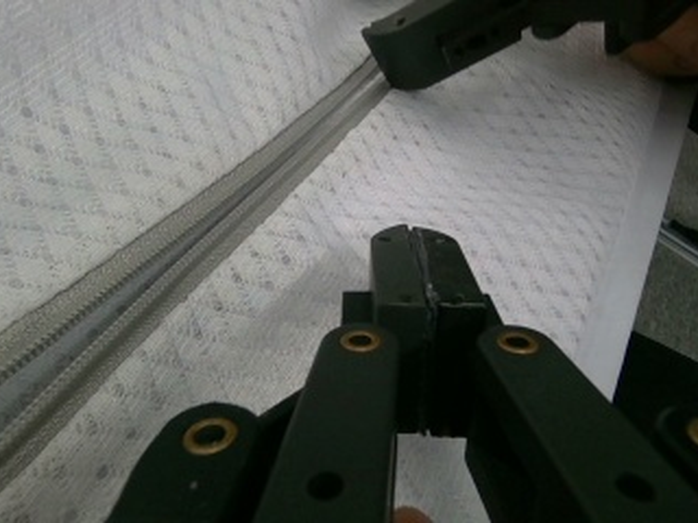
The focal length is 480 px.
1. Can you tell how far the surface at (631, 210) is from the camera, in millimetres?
Approximately 149mm
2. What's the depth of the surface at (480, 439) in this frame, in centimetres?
Approximately 7.5cm
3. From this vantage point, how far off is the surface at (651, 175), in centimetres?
Approximately 16.0cm
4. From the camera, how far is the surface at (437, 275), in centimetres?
Approximately 8.4cm
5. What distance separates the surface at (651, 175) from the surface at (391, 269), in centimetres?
Approximately 12.4cm
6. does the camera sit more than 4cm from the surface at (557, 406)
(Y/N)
Y
